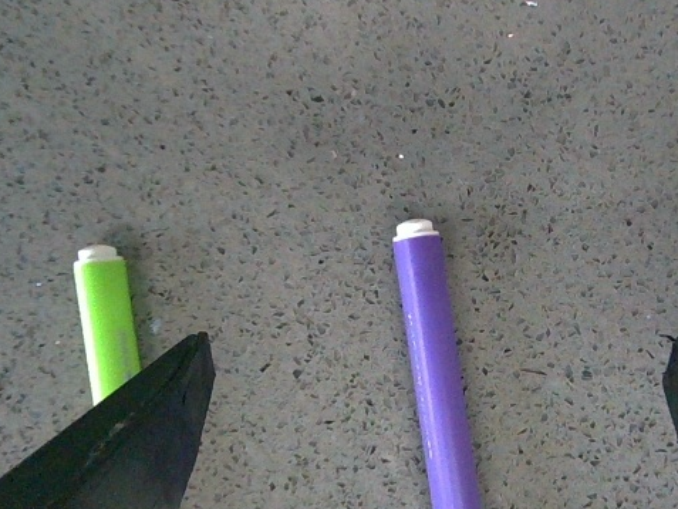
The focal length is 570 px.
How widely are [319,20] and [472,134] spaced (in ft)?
0.221

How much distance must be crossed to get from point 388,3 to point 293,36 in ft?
0.116

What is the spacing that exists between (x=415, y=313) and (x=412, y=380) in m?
0.024

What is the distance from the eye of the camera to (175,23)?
0.204 m

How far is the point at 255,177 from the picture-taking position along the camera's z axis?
0.196m

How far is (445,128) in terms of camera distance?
19.0 centimetres

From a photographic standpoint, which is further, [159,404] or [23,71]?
[23,71]

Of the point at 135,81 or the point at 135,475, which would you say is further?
the point at 135,81

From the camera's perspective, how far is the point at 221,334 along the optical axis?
19.3 cm

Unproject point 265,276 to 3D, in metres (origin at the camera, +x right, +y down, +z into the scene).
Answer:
(-0.024, 0.007, 0.193)

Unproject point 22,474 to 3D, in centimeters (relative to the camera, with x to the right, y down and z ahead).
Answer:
(-3.6, 2.5, 6.9)

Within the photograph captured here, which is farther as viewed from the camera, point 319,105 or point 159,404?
point 319,105

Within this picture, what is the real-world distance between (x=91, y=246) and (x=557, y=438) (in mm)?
163

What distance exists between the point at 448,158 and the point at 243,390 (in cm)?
10.3

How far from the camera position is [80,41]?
0.207 metres

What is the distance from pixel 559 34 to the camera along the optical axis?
0.617ft

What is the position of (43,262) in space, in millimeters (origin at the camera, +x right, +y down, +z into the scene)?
(-101, 3, 201)

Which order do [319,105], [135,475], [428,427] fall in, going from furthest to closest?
[319,105] > [428,427] > [135,475]

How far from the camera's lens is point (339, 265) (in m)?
0.190

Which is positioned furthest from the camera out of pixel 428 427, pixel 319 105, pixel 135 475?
pixel 319 105

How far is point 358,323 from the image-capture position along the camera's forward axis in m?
0.188

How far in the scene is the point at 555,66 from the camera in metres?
0.187

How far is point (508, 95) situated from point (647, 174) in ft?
0.175
